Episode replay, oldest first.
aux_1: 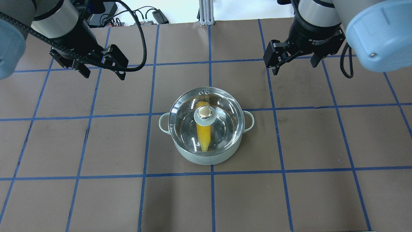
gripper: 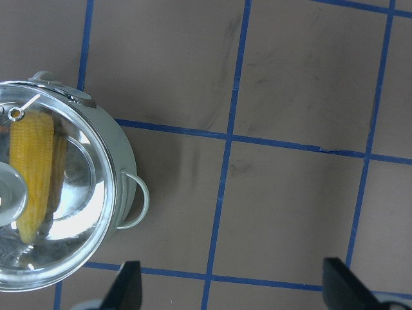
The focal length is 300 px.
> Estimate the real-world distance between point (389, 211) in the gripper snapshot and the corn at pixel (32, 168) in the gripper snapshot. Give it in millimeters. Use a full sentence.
The estimated distance from the corn at pixel (32, 168) in the gripper snapshot to point (389, 211) in the gripper snapshot is 553 millimeters.
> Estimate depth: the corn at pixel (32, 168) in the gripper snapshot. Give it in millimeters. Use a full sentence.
The estimated depth of the corn at pixel (32, 168) in the gripper snapshot from the camera is 379 millimeters.
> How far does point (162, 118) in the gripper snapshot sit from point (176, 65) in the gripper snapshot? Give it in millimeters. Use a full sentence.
Point (176, 65) in the gripper snapshot and point (162, 118) in the gripper snapshot sit about 87 millimeters from each other.
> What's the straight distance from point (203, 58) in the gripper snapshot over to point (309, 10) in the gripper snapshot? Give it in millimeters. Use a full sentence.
As the crow flies, point (203, 58) in the gripper snapshot to point (309, 10) in the gripper snapshot is 185 millimeters.
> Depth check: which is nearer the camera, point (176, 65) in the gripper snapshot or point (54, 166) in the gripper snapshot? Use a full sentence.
Weighing point (176, 65) in the gripper snapshot against point (54, 166) in the gripper snapshot for camera distance, the nearer is point (54, 166) in the gripper snapshot.
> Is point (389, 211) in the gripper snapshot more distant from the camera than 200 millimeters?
yep
